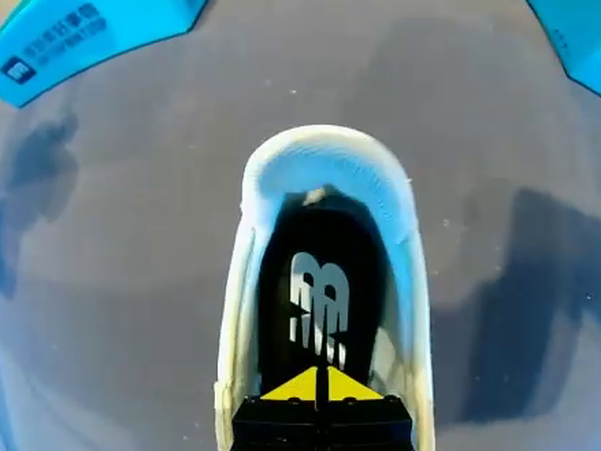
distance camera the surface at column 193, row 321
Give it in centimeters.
17.9 centimeters
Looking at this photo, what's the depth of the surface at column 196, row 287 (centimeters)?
18.2 centimeters
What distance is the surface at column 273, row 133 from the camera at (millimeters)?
195 millimeters
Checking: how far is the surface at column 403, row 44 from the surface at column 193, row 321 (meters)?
0.273 meters
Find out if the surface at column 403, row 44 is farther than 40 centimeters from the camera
Nope
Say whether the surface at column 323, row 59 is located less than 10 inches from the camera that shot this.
Yep
